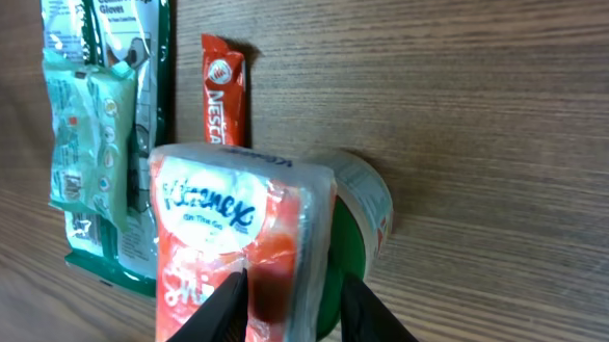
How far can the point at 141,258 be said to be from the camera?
27.4cm

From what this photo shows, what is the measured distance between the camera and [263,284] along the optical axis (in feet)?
0.30

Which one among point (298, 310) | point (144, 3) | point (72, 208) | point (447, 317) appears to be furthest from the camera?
point (72, 208)

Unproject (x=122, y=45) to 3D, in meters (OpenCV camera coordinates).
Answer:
(-0.129, -0.089, 0.232)

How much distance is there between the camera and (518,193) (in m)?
0.16

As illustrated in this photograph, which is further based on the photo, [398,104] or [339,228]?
[398,104]

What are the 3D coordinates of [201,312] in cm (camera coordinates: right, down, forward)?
(-2.1, 2.9, 6.8)

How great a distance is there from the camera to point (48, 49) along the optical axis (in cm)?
24.8

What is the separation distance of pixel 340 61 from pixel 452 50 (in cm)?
5.4

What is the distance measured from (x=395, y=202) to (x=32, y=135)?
0.36 metres

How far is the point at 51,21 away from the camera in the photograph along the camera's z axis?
0.850 ft

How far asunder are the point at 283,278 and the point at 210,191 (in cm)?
3.1

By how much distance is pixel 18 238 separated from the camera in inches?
15.48

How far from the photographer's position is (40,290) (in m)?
0.40

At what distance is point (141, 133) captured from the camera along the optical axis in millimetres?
234

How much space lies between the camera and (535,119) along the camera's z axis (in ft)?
0.49

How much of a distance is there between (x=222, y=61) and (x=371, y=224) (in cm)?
12.9

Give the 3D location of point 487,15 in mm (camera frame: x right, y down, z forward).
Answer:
(80, -68, 147)

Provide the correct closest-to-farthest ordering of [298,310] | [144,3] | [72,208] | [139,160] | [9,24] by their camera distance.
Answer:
[298,310] < [144,3] < [139,160] < [72,208] < [9,24]

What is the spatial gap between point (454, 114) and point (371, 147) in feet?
0.14

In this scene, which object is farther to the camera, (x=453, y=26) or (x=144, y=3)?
(x=144, y=3)

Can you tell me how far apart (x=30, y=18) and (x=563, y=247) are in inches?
16.60

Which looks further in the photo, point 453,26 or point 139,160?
point 139,160
